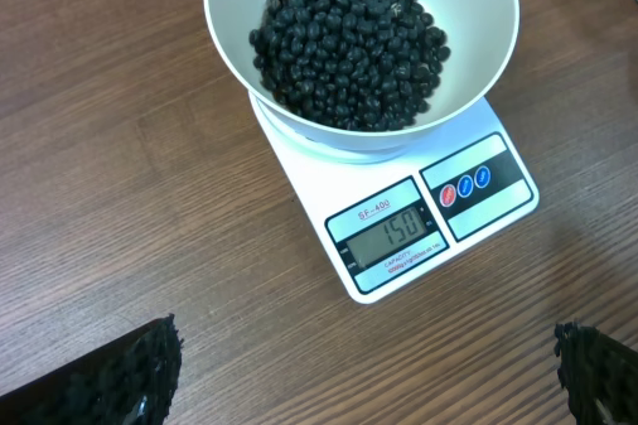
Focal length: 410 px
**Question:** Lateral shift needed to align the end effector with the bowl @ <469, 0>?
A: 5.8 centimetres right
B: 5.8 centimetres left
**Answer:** A: 5.8 centimetres right

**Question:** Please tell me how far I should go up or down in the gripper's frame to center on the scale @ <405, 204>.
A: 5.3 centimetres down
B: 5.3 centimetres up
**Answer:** A: 5.3 centimetres down

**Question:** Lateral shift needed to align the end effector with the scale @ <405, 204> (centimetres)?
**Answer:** 1.8 centimetres right

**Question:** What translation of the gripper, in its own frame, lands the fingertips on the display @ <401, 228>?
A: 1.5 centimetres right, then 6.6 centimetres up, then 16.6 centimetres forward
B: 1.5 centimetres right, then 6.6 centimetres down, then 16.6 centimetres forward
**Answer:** B: 1.5 centimetres right, then 6.6 centimetres down, then 16.6 centimetres forward

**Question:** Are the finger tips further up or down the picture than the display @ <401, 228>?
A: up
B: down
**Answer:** B: down

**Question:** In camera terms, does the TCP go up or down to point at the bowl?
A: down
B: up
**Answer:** B: up

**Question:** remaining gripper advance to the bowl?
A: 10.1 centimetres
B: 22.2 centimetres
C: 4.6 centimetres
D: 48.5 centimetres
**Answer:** B: 22.2 centimetres

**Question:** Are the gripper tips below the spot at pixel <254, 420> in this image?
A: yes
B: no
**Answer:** B: no

